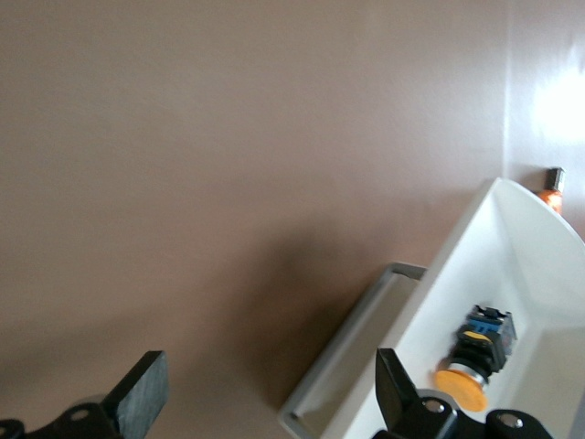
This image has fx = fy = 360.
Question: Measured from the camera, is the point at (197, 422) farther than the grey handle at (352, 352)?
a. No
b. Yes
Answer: a

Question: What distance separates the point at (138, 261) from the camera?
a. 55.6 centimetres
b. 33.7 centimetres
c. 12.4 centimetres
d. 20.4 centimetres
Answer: b

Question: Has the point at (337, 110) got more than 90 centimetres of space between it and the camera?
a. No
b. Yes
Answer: a

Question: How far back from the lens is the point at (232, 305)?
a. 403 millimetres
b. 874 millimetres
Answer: a

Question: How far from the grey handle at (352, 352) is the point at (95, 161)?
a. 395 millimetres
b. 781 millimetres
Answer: a

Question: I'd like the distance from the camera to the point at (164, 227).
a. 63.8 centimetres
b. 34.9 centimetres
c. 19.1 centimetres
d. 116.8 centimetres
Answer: b

